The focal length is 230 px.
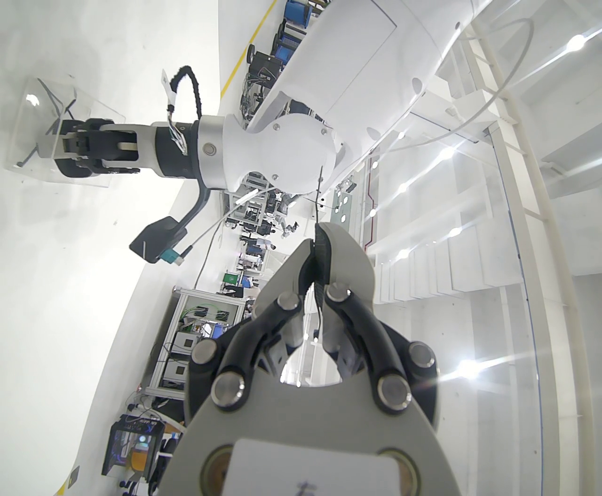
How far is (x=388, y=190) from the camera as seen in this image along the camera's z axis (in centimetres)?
500.5

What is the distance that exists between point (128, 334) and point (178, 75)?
2585 millimetres

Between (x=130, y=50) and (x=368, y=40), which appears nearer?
(x=368, y=40)

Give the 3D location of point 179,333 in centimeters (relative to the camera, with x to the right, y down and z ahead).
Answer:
(-173.8, 128.4, 293.3)

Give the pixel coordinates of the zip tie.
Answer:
(319,188)

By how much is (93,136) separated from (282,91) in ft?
0.564

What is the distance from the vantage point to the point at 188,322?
305.7cm

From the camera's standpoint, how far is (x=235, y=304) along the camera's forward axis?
3146mm

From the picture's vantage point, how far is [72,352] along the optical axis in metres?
0.331

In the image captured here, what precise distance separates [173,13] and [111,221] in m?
0.366

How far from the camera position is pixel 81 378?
365 mm

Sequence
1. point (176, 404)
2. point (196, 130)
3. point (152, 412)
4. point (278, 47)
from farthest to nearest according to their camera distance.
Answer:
point (278, 47) > point (176, 404) > point (152, 412) > point (196, 130)

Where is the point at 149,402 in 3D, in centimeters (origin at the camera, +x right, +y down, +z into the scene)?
(-200.2, 205.3, 259.9)

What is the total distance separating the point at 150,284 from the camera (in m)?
2.200

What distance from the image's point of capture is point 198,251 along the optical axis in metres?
3.715

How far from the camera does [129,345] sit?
2.034 meters

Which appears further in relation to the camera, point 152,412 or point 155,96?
point 152,412

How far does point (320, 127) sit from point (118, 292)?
0.516 metres
